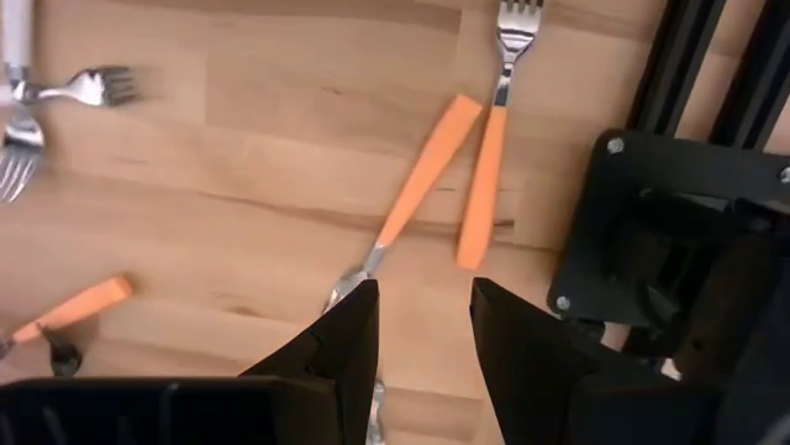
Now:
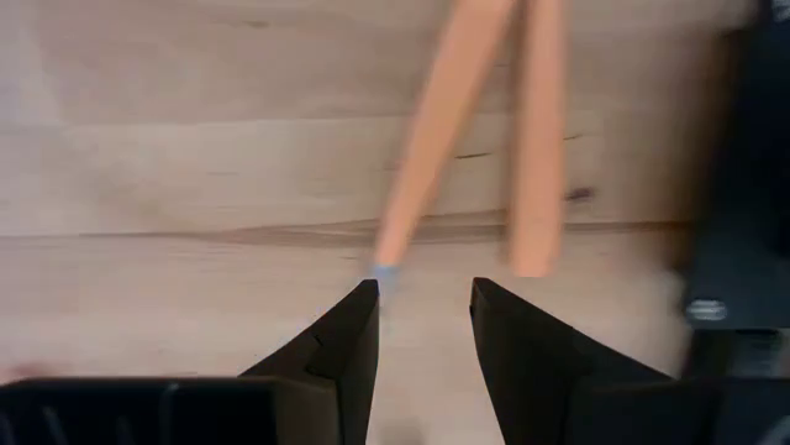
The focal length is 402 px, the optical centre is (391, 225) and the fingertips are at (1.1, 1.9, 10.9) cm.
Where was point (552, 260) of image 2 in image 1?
[483, 261]
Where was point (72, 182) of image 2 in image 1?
[198, 158]
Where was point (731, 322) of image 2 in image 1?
[574, 312]
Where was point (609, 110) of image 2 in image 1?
[528, 179]
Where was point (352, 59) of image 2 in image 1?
[386, 122]
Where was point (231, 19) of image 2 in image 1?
[323, 86]
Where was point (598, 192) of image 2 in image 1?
[516, 223]
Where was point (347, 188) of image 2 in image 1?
[368, 194]
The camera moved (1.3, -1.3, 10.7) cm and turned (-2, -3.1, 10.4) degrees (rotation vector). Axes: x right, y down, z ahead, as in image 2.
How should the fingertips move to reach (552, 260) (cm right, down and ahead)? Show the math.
Same point in image 1: (483, 261)
Lens distortion: small
With the camera's turn undone = (483, 261) rotated by (2, 3.1, -10.4) degrees = (510, 228)
Parallax in x = 510 - 552 = -42 px
Pixels from centre = 510 - 391 = 119 px
Depth = (focal length * move right - pixels from centre * move ahead) / parallax = (402 * 1.3 - 119 * 10.7) / (-42) = (522.6 - 1273.3) / (-42) = -750.7 / (-42) = 17.9 cm
Right of the camera = (x - centre x) * depth / focal length = (552 - 391) * 17.9 / 402 = 7.2 cm
Down from the camera = (y - centre y) * depth / focal length = (260 - 225) * 17.9 / 402 = 1.6 cm
Offset = (right, down, depth) - fingertips = (7.2, 1.6, 17.9) - (1.1, 1.9, 10.9) = (6.1, -0.3, 7.0) cm
If I closed now, would that point be between the fingertips? no
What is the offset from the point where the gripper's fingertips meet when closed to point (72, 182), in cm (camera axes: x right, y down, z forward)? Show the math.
Same point in image 1: (198, 158)
Lens distortion: small
With the camera's turn undone = (198, 158) rotated by (2, 3.1, -10.4) degrees = (213, 179)
Parallax in x = 213 - 72 = 141 px
Pixels from centre = 213 - 391 = -178 px
Depth = (focal length * move right - pixels from centre * move ahead) / parallax = (402 * 1.3 - (-178) * 10.7) / 141 = (522.6 - (-1904.6)) / 141 = 2427.2 / 141 = 17.2 cm
Right of the camera ~ -13.9 cm
Down from the camera ~ -1.9 cm
Offset = (right, down, depth) - fingertips = (-13.9, -1.9, 17.2) - (1.1, 1.9, 10.9) = (-15.0, -3.8, 6.3) cm
If I closed now, would that point be between the fingertips? no
